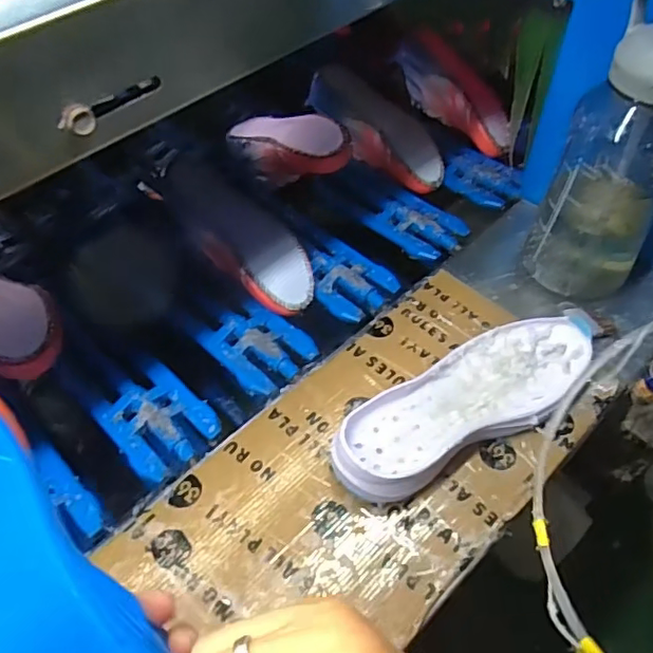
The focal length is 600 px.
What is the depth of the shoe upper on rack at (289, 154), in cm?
79.8
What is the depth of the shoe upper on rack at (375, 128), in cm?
87.4
